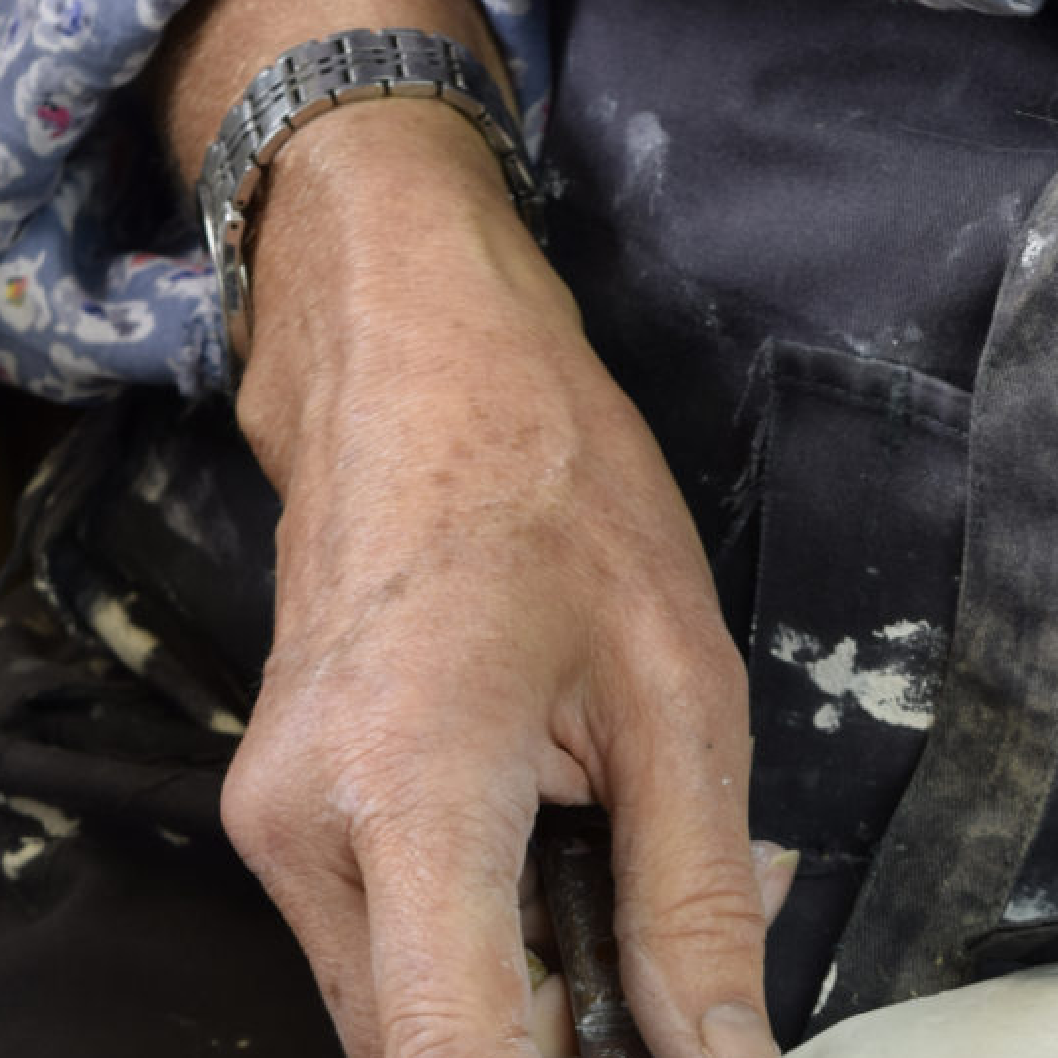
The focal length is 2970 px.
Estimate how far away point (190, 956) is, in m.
0.537
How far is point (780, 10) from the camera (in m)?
0.498
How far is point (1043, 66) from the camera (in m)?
0.484
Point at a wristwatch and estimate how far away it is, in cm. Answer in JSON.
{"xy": [313, 97], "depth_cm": 50.3}
